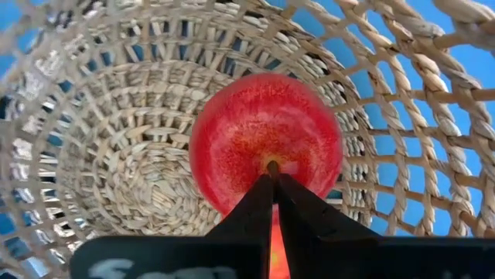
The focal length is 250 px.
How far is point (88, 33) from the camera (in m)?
0.19
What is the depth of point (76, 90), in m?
0.21
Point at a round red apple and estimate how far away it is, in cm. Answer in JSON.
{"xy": [265, 122], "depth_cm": 11.6}
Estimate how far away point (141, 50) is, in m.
0.20
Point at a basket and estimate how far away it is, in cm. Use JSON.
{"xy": [124, 66], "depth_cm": 20.9}
